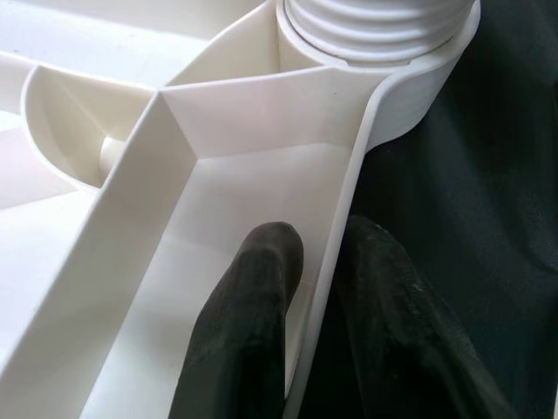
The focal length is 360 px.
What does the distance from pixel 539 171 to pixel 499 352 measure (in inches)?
2.40

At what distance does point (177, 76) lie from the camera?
113 mm

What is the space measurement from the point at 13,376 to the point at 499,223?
0.14m

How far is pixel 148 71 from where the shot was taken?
6.26 inches

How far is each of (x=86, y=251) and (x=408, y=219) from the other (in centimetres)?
9.4

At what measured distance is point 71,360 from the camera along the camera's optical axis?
9.0 cm

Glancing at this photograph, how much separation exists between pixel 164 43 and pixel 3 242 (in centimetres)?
10.8

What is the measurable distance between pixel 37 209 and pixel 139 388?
3.12 inches

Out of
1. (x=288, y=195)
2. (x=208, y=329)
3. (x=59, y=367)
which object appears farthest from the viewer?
(x=288, y=195)

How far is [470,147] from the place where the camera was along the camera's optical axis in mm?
123

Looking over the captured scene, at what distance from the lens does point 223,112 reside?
0.355 ft

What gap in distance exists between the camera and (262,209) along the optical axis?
0.387 ft

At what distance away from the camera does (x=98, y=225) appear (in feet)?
0.30

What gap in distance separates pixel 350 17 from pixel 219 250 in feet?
0.25

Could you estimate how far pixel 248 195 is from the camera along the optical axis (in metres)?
0.12

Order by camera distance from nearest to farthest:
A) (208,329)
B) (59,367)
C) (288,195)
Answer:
1. (208,329)
2. (59,367)
3. (288,195)

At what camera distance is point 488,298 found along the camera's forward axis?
0.334 ft

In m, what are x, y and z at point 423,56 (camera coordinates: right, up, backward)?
(0.038, 0.041, -0.094)

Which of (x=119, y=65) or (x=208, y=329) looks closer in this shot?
(x=208, y=329)

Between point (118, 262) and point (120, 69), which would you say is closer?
point (118, 262)

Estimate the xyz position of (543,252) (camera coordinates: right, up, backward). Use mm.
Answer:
(78, -13, -105)

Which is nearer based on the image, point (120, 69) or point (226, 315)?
point (226, 315)

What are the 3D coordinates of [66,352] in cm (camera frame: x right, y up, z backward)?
(-5.3, -3.5, -8.7)
